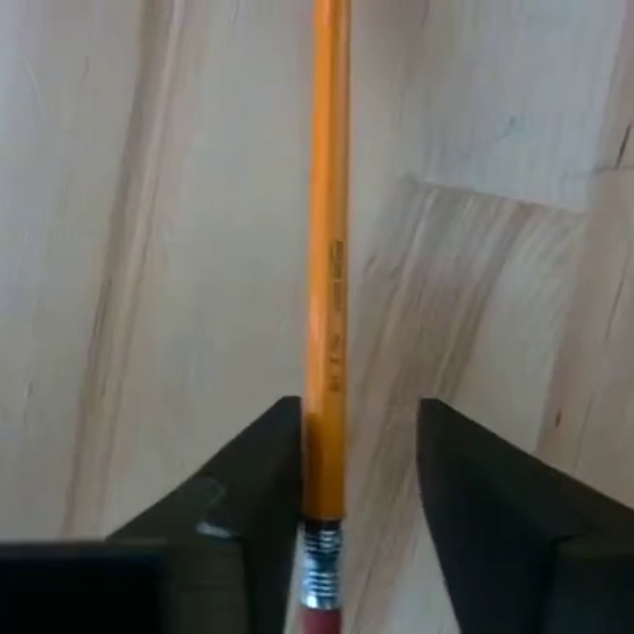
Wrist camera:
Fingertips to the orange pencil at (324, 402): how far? approx. 13 mm
